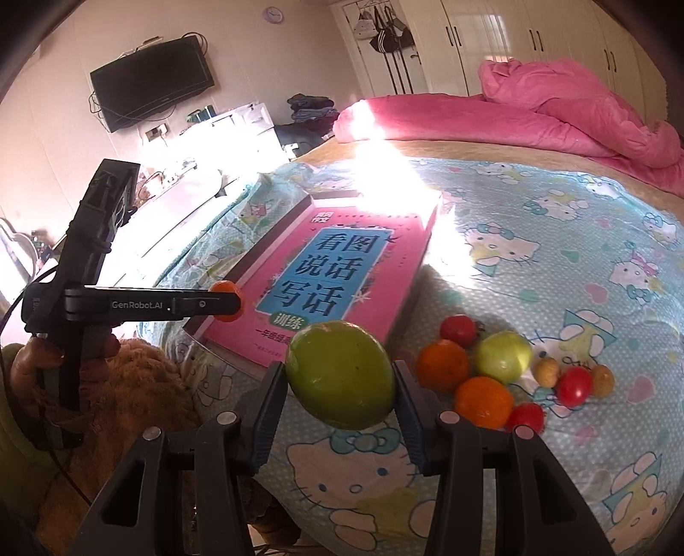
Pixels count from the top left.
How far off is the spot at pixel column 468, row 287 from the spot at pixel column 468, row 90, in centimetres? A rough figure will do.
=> 262 centimetres
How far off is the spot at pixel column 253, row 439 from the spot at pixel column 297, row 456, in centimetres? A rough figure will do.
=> 13 centimetres
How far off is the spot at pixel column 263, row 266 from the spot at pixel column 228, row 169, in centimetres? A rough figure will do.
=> 124 centimetres
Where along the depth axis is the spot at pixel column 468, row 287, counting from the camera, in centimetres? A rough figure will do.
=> 24 centimetres
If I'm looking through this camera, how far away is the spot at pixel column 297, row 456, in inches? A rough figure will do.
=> 7 inches
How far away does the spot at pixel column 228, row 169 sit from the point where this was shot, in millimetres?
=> 1250 millimetres
